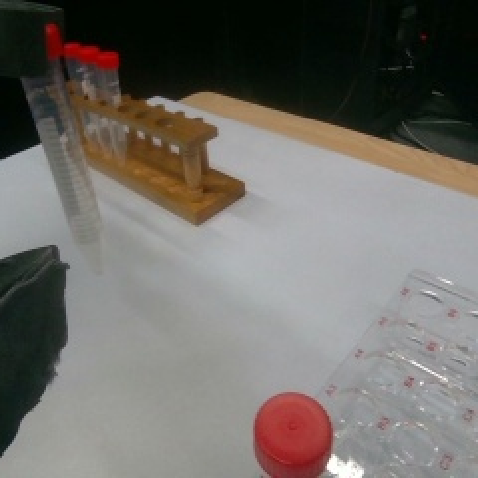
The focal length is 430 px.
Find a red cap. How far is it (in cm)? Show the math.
Pixel: (293, 433)
Edge pixels: (255, 435), (331, 435)
Size in pixels = 331 - 255 = 76 px
Actual size ≈ 2.0 cm
Depth = focal length * actual size / size in pixels = 430 * 2.0 / 76 = 11.3 cm
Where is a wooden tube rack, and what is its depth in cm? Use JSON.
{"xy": [164, 172], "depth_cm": 45.7}
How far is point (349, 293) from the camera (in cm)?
32.0
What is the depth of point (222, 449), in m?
0.237
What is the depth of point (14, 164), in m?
0.532
